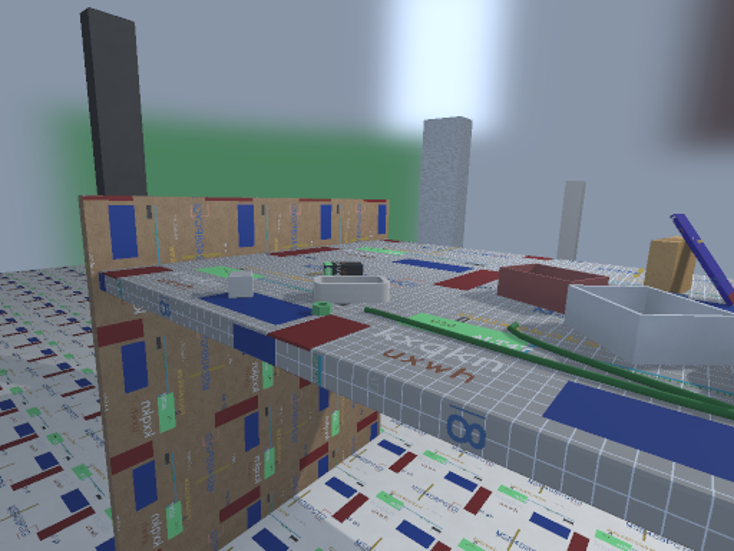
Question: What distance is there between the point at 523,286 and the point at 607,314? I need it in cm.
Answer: about 15 centimeters

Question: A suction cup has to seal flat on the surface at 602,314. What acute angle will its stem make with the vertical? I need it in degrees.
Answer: about 90 degrees

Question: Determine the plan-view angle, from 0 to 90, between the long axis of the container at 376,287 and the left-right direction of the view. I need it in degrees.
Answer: about 10 degrees

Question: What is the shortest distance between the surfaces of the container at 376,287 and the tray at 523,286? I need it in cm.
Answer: about 15 centimeters

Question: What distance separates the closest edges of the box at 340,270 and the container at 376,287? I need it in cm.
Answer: about 11 centimeters

